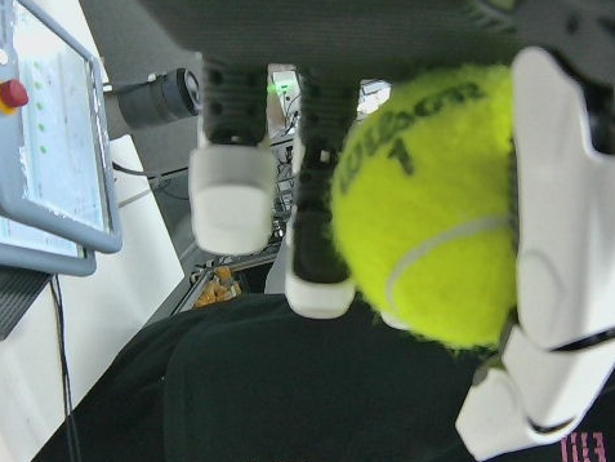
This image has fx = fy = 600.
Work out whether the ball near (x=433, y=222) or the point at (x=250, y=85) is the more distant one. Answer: The point at (x=250, y=85).
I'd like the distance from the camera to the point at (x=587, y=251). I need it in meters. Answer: About 0.085 meters.
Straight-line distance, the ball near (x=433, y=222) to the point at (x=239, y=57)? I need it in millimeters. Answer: About 51 millimeters.
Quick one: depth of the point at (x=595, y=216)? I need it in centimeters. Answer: About 8.3 centimeters.
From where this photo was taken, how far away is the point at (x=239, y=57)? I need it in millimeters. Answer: About 119 millimeters.
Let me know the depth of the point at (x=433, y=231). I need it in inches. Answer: About 4.7 inches.
